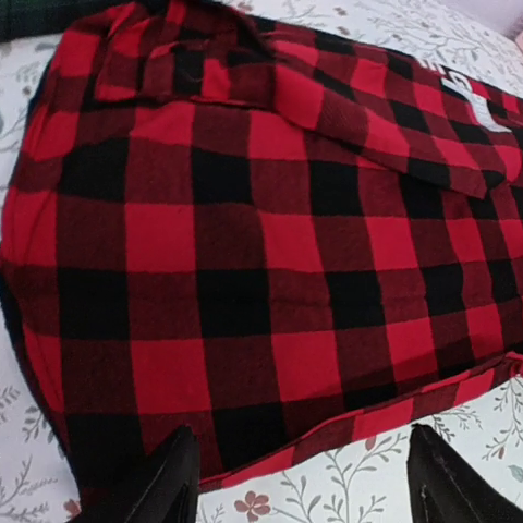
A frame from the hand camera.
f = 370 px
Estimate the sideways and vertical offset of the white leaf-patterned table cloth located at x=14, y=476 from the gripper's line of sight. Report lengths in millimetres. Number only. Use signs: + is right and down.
[-151, +72]
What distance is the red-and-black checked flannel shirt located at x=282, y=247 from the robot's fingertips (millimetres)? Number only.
144
